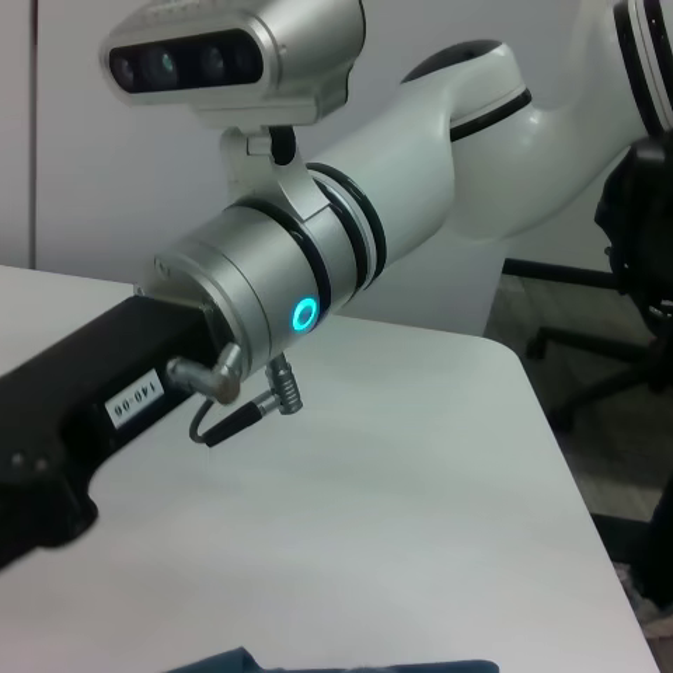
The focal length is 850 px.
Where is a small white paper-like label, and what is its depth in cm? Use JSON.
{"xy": [140, 393], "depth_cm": 27.2}
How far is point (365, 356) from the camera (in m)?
0.62
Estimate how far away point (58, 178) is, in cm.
66.8
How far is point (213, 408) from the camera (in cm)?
53.2
